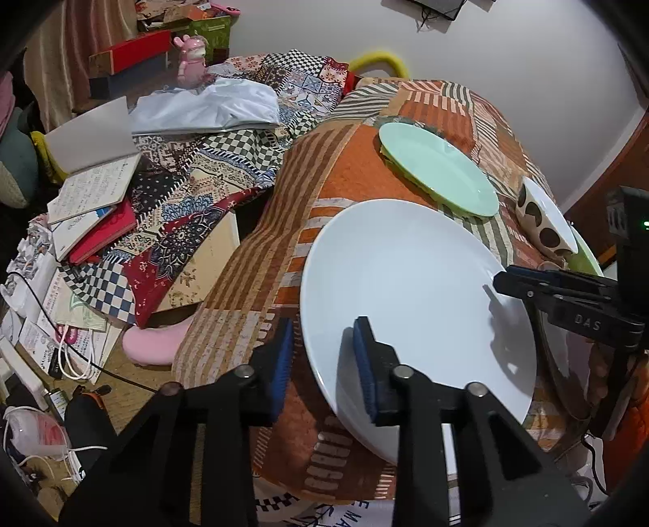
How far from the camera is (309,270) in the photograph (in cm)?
12.4

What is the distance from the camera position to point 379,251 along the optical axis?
6.39 inches

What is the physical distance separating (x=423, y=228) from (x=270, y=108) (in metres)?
0.514

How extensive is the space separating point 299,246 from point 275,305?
0.156 feet

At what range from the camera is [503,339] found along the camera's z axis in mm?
158

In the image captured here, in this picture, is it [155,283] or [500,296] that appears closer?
[500,296]

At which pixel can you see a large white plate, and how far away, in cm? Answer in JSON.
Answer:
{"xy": [413, 292], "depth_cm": 16.1}

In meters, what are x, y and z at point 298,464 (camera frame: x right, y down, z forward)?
(-0.012, 0.095, 0.088)

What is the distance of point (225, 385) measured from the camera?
0.068m

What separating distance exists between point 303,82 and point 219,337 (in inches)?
35.76

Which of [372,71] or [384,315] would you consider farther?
[372,71]

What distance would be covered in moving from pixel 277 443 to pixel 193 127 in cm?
54.4

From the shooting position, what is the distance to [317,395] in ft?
0.358

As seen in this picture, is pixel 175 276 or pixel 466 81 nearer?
pixel 175 276

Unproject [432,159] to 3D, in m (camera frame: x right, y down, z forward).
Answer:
(0.147, -0.141, 0.300)

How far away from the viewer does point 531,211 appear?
24.1cm

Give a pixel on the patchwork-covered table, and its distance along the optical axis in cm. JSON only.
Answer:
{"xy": [324, 178], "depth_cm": 22.4}

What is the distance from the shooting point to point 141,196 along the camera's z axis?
365 millimetres

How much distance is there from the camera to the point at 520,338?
153mm
